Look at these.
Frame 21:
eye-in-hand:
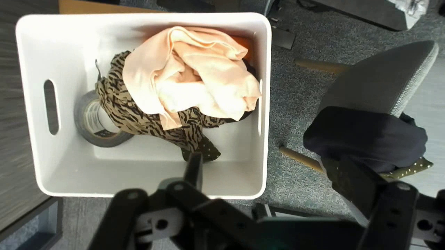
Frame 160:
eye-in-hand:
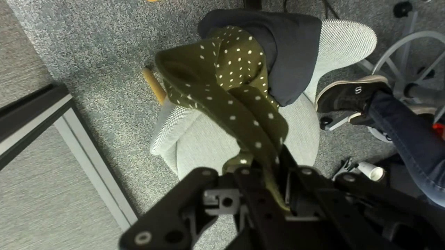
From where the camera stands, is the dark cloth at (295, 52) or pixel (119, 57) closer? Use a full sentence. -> When the dark cloth at (295, 52) and pixel (119, 57) are compared by distance to the camera, the closer is the dark cloth at (295, 52).
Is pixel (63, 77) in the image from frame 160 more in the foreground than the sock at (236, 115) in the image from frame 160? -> No.
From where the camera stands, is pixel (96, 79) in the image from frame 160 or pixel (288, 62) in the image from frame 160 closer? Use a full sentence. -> Of pixel (288, 62) in the image from frame 160 and pixel (96, 79) in the image from frame 160, the one nearer the lens is pixel (288, 62) in the image from frame 160.
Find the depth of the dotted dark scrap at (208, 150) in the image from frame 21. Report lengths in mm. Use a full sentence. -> In camera coordinates, the dotted dark scrap at (208, 150) in the image from frame 21 has a depth of 533 mm.
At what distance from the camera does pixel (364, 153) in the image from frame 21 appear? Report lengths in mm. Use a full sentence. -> Pixel (364, 153) in the image from frame 21 is at a depth of 417 mm.
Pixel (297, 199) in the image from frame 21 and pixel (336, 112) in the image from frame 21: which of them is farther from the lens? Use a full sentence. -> Out of pixel (297, 199) in the image from frame 21 and pixel (336, 112) in the image from frame 21, the one further from the camera is pixel (297, 199) in the image from frame 21.
